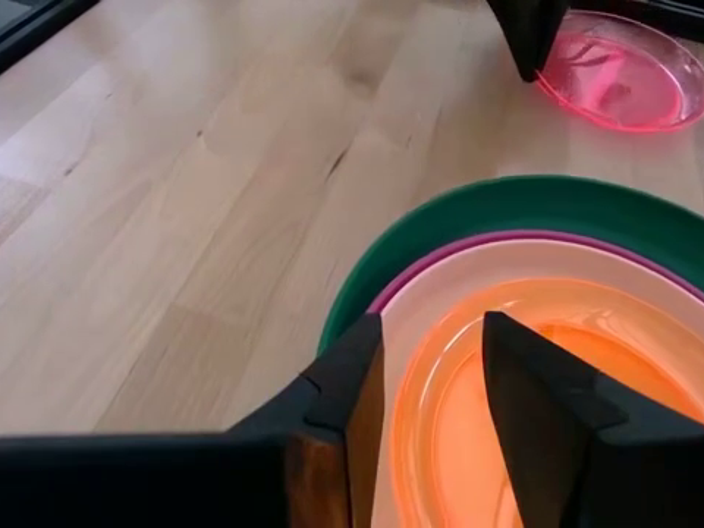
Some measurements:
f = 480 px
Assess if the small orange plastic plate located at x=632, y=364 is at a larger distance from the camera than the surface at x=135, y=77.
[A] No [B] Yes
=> [A]
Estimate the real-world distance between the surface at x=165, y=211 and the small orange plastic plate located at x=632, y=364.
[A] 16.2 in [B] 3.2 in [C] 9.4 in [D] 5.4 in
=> [C]
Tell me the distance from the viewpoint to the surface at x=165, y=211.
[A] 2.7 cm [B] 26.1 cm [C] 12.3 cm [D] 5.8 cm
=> [B]
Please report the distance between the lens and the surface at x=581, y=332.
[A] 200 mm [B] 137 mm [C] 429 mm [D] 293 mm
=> [A]
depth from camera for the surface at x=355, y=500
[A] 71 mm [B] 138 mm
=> [A]
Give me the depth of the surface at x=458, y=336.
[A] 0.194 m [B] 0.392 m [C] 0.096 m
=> [A]
